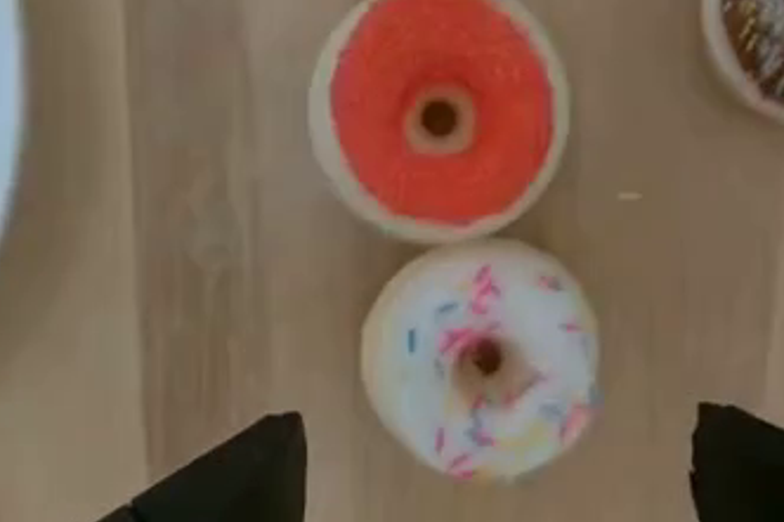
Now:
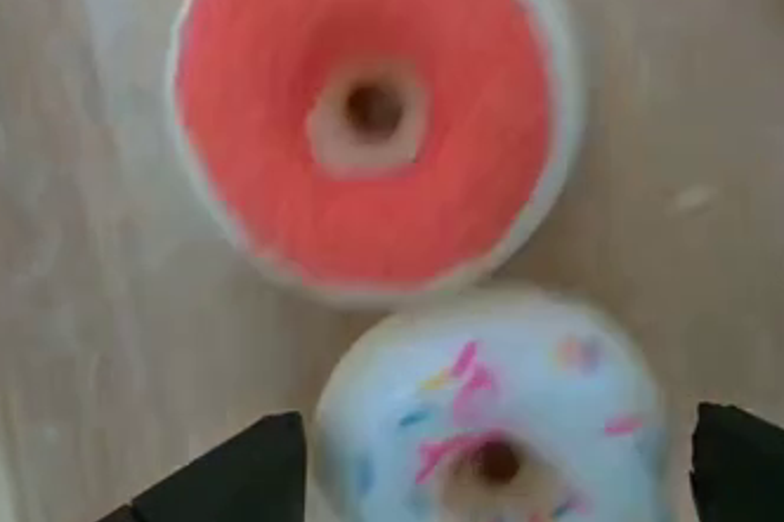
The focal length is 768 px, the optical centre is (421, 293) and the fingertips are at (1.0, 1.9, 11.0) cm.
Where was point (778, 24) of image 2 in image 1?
[688, 95]
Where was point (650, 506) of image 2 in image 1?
[584, 381]
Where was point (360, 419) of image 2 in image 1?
[409, 306]
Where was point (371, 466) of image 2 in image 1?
[416, 336]
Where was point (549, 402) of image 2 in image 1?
[530, 307]
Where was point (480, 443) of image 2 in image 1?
[482, 336]
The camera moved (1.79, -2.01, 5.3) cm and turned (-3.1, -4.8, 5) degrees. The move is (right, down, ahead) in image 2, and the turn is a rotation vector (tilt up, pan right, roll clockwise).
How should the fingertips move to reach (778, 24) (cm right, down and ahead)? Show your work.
Same point in image 1: (688, 95)
Lens distortion: small
Without the rotation = (688, 95) rotated by (3.1, 4.8, -5) degrees = (746, 16)
Parallax in x = 746 - 778 = -32 px
Pixels from centre = 746 - 421 = 325 px
Depth = (focal length · move right - pixels from centre · move ahead) / parallax = (768 · 1.79 - 325 · 5.3) / (-32) = (1374.72 - 1722.5) / (-32) = -347.78 / (-32) = 10.9 cm
Right of the camera = (x - centre x) · depth / focal length = (778 - 421) · 10.9 / 768 = 5.1 cm
Down from the camera = (y - centre y) · depth / focal length = (24 - 293) · 10.9 / 768 = -3.8 cm
Offset = (right, down, depth) - fingertips = (5.1, -3.8, 10.9) - (1.0, 1.9, 11.0) = (4.1, -5.7, -0.1) cm
Between the fingers? no
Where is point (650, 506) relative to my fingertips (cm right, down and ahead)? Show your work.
Same point in image 1: (584, 381)
Lens distortion: small
Without the rotation = (584, 381) rotated by (3.1, 4.8, -5) degrees = (657, 323)
Parallax in y = 323 - 506 = -183 px
Pixels from centre = 323 - 293 = 30 px
Depth = (focal length · move down - pixels from centre · move ahead) / parallax = (768 · (-2.01) - 30 · 5.3) / (-183) = (-1543.68 - 159) / (-183) = -1702.68 / (-183) = 9.3 cm
Right of the camera = (x - centre x) · depth / focal length = (650 - 421) · 9.3 / 768 = 2.8 cm
Down from the camera = (y - centre y) · depth / focal length = (506 - 293) · 9.3 / 768 = 2.6 cm
Offset = (right, down, depth) - fingertips = (2.8, 2.6, 9.3) - (1.0, 1.9, 11.0) = (1.8, 0.7, -1.7) cm
Between the fingers? yes
